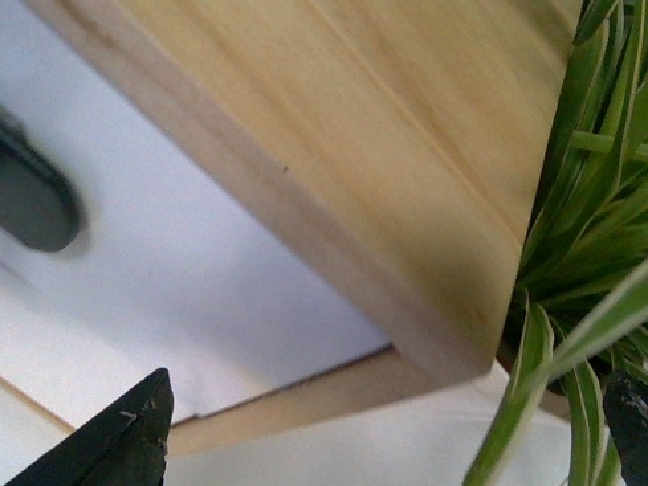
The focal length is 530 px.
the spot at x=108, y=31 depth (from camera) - 0.071 m
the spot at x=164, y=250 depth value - 0.099 m
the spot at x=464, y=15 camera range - 0.131 m
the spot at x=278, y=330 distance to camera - 0.101 m
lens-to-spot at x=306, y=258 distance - 0.084 m
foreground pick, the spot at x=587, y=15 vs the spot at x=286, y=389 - The spot at x=286, y=389
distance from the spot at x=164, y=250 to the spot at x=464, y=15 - 0.092 m
